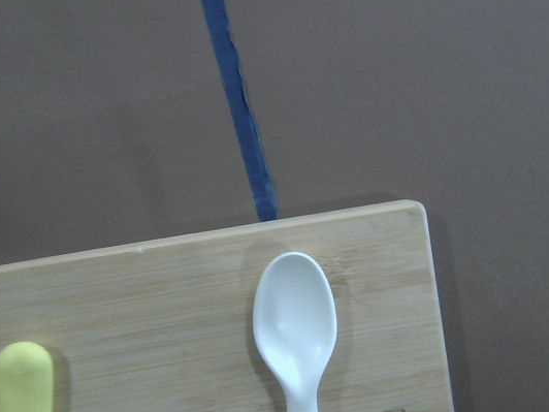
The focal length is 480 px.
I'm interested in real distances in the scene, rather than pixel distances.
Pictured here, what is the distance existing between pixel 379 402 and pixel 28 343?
0.146 meters

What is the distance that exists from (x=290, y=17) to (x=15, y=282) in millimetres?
161

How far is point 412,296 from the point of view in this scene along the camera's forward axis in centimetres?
20.1

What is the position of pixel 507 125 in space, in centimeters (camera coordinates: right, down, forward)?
(10.4, -3.6, 21.7)

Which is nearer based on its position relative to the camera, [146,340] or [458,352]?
[146,340]

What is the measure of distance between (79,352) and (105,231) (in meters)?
0.051

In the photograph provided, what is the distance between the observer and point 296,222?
199 millimetres

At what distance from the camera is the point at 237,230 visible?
0.199m

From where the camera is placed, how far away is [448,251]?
21.8 centimetres

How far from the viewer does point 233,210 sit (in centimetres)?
21.2

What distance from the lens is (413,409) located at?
0.203 m

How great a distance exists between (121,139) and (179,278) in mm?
66

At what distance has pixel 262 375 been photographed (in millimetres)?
200

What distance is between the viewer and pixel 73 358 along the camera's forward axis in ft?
0.641

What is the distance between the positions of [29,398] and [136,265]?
67mm

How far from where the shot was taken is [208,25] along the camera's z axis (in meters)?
0.210

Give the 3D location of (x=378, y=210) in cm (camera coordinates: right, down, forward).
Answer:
(4.3, 0.2, 20.1)

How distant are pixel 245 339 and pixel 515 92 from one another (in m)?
0.161

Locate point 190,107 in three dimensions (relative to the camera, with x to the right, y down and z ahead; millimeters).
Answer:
(-37, -43, 210)
